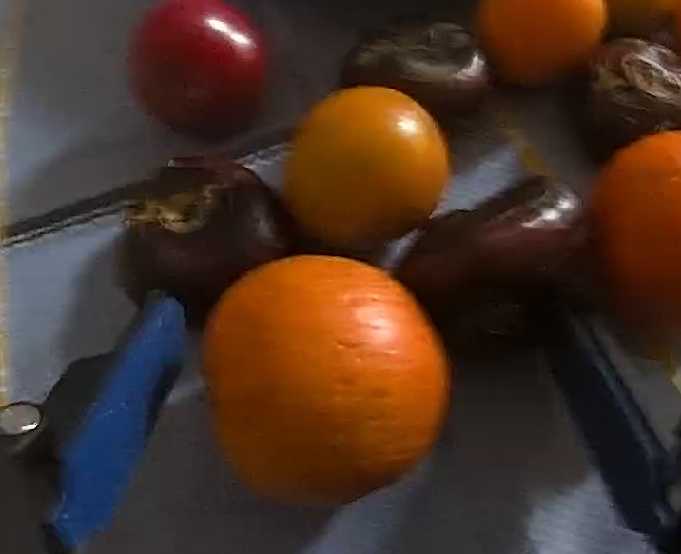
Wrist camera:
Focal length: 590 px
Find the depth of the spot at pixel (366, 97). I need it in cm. Approximately 12.6 cm.
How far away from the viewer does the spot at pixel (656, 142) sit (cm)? Around 11.0 cm.
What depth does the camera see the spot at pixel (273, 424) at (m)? Approximately 0.089 m.
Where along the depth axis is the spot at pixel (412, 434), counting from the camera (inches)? 3.7 in, roughly.
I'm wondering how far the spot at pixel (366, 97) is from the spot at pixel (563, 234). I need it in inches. Best guess: 2.1 in.
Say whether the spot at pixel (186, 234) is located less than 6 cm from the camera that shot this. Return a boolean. false
